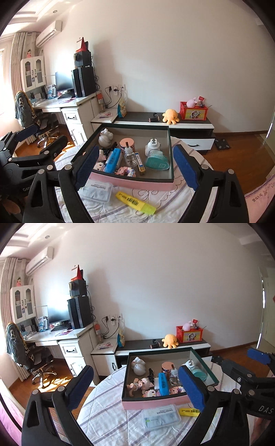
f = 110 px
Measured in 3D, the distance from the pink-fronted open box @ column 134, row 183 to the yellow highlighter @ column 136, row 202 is 49 millimeters.
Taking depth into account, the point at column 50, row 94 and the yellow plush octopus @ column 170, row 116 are 2205 millimeters apart.
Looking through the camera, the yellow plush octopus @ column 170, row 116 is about 1075 millimeters away.
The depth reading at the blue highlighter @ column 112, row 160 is 269 millimeters.
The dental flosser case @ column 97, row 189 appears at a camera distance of 193 millimeters.
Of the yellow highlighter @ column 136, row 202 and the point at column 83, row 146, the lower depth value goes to the yellow highlighter @ column 136, row 202.
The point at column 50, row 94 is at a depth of 1586 millimeters.
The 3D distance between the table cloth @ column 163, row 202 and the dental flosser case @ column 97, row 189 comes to 156 millimeters.
